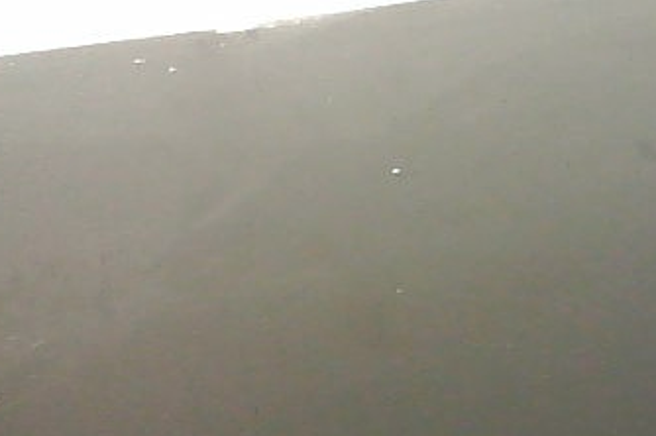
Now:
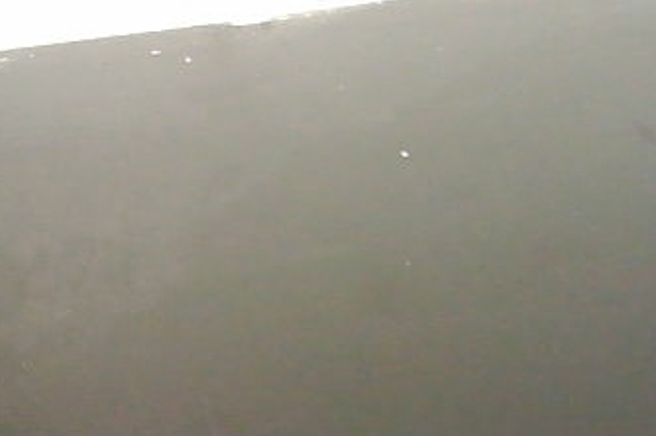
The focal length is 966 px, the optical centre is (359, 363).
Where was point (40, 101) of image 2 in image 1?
[19, 112]
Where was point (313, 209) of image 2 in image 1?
[300, 229]
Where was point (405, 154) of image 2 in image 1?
[396, 170]
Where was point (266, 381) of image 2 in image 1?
[250, 418]
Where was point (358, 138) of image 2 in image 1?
[347, 153]
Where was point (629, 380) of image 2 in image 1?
[634, 417]
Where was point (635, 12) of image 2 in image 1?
[632, 20]
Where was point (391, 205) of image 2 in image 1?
[382, 225]
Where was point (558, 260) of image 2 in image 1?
[557, 285]
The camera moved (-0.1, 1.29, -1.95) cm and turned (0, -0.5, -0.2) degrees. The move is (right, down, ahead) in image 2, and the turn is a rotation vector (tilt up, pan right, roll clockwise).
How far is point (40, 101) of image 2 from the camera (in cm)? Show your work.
In image 1: (19, 112)
Lens distortion: small
Without the rotation = (19, 112) rotated by (0, 0.5, 0.2) degrees = (29, 112)
Parallax in x = 29 - 40 = -11 px
Pixels from centre = 29 - 359 = -330 px
Depth = (focal length * move right - pixels from centre * move ahead) / parallax = (966 * (-0.1) - (-330) * (-1.95)) / (-11) = (-96.6 - 643.5) / (-11) = -740.1 / (-11) = 67.3 cm
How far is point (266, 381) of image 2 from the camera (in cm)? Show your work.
In image 1: (250, 418)
Lens distortion: small
Without the rotation = (250, 418) rotated by (0, 0.5, 0.2) degrees = (258, 418)
Parallax in y = 418 - 381 = 37 px
Pixels from centre = 418 - 363 = 55 px
Depth = (focal length * move down - pixels from centre * move ahead) / parallax = (966 * 1.29 - 55 * (-1.95)) / 37 = (1246.14 - (-107.25)) / 37 = 1353.39 / 37 = 36.6 cm
